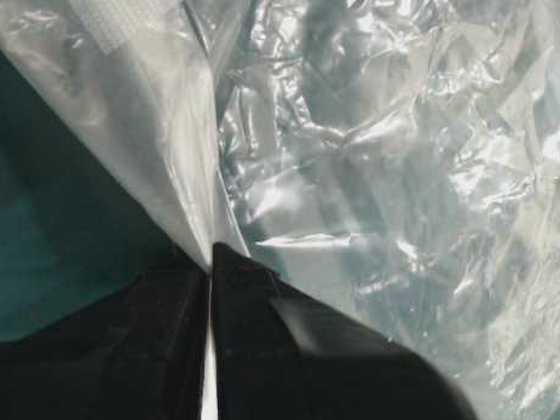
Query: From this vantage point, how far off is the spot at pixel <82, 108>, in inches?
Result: Approx. 5.3 inches.
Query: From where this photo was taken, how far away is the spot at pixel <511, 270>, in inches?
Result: Approx. 7.6 inches.
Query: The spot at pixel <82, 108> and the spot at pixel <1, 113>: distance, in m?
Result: Approx. 0.026 meters.
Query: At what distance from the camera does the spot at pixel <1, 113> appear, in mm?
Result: Approx. 110 millimeters.
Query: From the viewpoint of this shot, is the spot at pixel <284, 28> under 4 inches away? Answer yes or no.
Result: No.
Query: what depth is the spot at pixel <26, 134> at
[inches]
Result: Approx. 4.4 inches.
